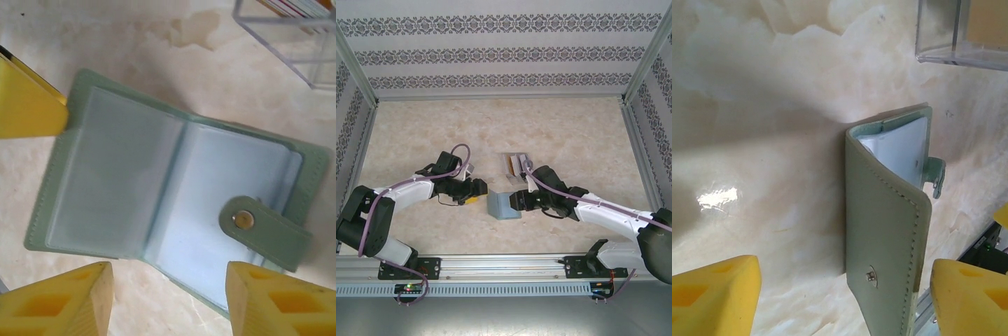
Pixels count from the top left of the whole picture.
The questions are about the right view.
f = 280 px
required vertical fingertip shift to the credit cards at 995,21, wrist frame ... up by 7.8 cm
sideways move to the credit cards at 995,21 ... right by 6.7 cm
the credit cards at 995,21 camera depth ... 12.2 cm
